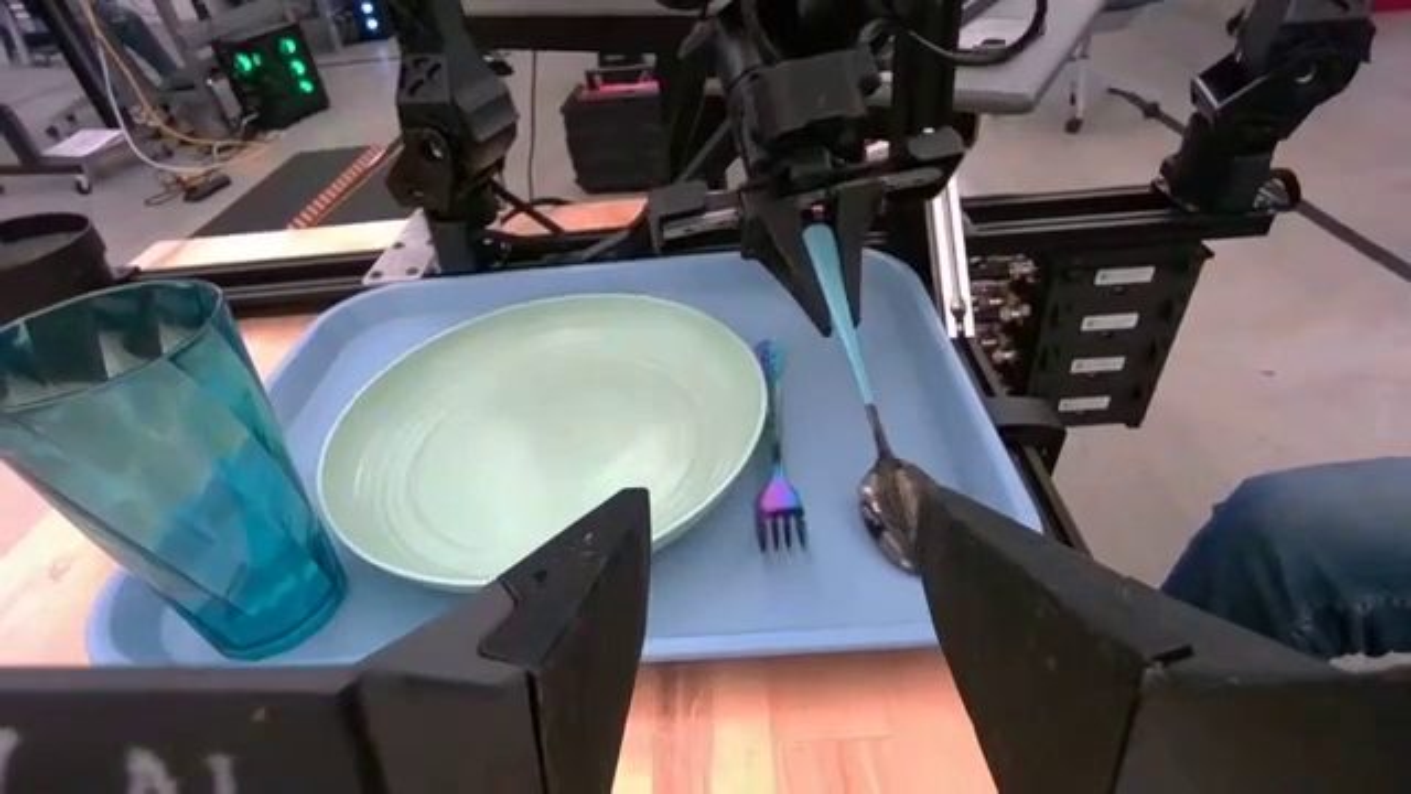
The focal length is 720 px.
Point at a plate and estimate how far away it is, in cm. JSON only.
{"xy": [585, 395], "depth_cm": 45.5}
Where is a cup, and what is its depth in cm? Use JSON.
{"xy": [139, 426], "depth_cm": 24.6}
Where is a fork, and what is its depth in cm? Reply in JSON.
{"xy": [781, 528], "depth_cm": 36.0}
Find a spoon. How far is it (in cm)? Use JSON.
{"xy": [885, 517], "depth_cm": 35.2}
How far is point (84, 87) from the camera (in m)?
3.928
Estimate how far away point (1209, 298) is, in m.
2.050
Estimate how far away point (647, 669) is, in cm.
30.9
